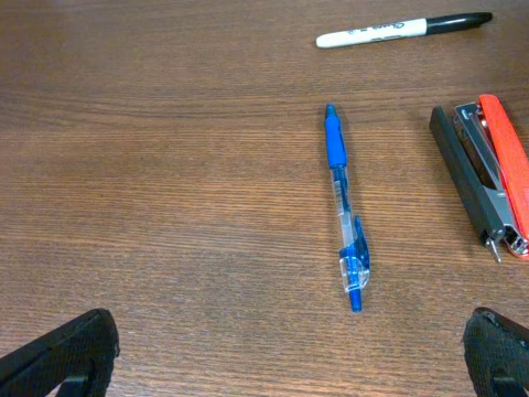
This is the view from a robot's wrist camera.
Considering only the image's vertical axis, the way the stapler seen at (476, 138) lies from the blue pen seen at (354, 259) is up.
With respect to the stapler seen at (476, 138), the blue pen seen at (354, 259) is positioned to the left in the frame.
